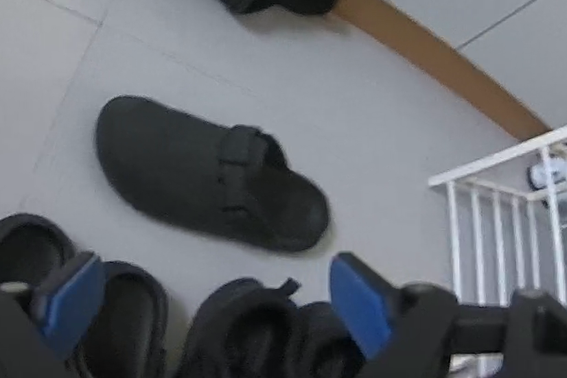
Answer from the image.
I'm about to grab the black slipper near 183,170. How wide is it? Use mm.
That'd be about 110 mm.
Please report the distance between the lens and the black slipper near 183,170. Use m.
Roughly 0.502 m.
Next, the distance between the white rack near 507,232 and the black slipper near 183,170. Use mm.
Somewhere around 657 mm.
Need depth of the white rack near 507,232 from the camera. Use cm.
I'd say 80.8 cm.
